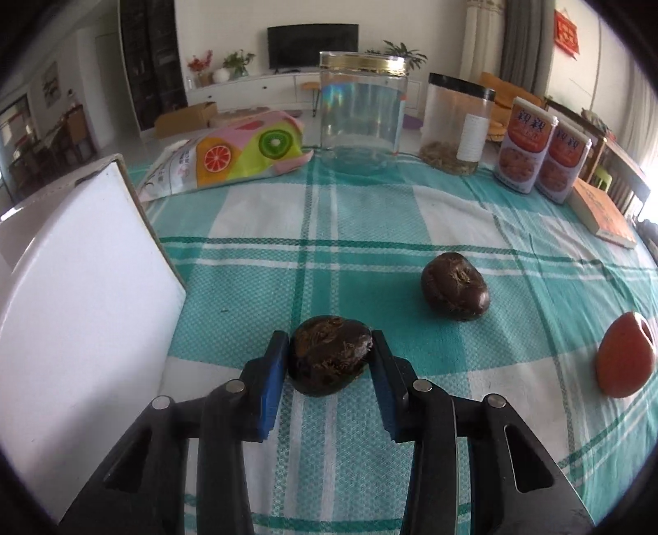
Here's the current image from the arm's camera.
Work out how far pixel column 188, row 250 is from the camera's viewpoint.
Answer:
17.8 cm
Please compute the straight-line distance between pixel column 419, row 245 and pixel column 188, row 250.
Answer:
17.7 cm
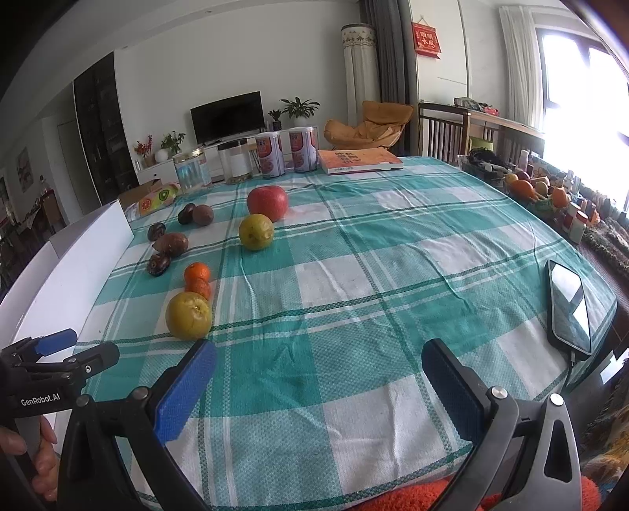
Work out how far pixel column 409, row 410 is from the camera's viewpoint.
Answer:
15.0 cm
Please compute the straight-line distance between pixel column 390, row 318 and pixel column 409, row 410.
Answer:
9.3 cm
